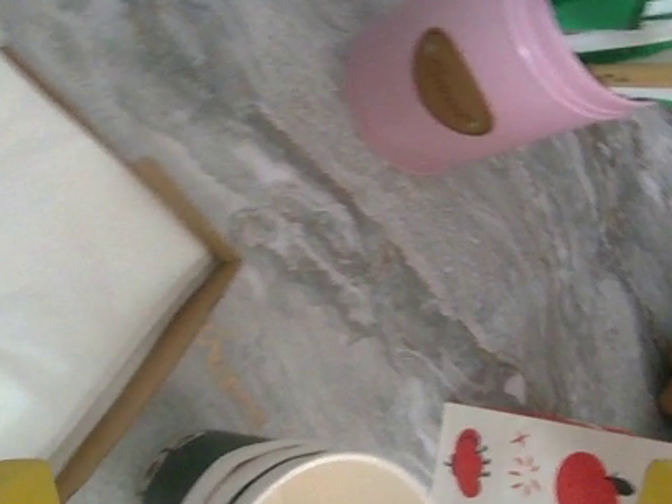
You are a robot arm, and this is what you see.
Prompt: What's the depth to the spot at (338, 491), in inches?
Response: About 10.2 in

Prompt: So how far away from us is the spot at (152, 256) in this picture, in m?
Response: About 0.298 m

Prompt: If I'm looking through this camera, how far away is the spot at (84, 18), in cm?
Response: About 31.8 cm

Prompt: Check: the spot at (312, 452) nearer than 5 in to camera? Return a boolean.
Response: False

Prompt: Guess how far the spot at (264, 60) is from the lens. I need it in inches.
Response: About 14.4 in

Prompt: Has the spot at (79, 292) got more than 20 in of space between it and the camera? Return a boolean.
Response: False

